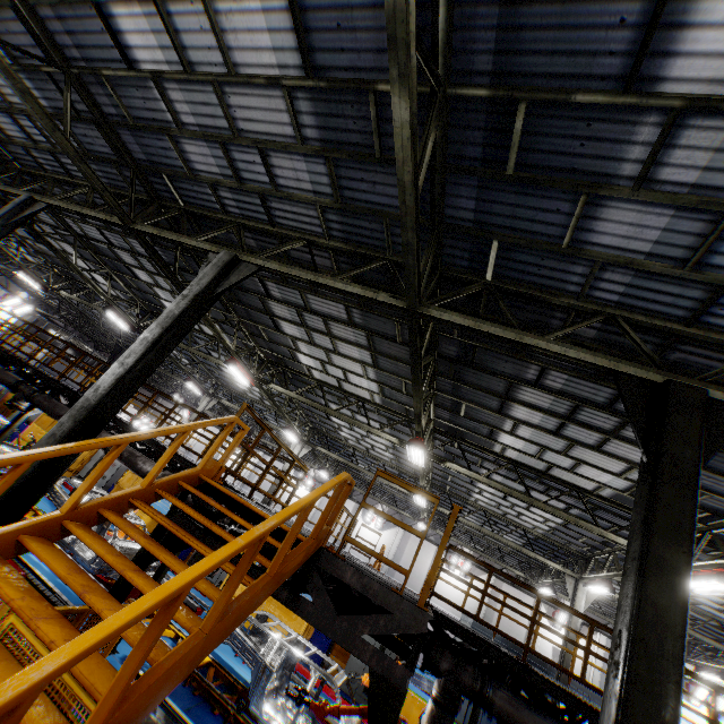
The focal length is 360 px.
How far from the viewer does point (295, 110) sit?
5492mm

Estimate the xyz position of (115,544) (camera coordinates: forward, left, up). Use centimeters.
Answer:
(1069, 726, -539)

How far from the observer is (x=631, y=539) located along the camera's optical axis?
13.3ft

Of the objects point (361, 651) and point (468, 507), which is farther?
point (468, 507)

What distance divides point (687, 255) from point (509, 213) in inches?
86.8

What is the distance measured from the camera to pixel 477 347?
26.4 feet

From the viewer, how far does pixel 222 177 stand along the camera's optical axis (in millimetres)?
7547

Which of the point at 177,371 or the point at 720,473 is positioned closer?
the point at 720,473

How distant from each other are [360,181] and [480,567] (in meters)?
32.4

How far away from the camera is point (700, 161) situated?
12.3 ft

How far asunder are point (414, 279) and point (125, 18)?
6.08m

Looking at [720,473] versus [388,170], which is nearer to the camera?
[388,170]

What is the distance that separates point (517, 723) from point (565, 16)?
9915mm

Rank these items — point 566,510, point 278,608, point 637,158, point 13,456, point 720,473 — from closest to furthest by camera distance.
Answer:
point 13,456
point 637,158
point 720,473
point 566,510
point 278,608

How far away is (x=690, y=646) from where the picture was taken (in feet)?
69.8

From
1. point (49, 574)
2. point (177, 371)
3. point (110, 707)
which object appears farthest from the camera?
point (177, 371)

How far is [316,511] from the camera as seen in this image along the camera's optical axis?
112ft

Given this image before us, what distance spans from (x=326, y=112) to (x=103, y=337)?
3787 cm

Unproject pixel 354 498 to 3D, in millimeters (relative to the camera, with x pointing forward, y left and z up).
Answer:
(34188, 694, -12874)

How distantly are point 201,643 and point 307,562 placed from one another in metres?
2.03

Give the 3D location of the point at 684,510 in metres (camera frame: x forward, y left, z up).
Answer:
(3.89, -3.47, -1.60)

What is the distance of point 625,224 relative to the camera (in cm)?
457

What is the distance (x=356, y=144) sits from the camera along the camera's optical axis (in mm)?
5461
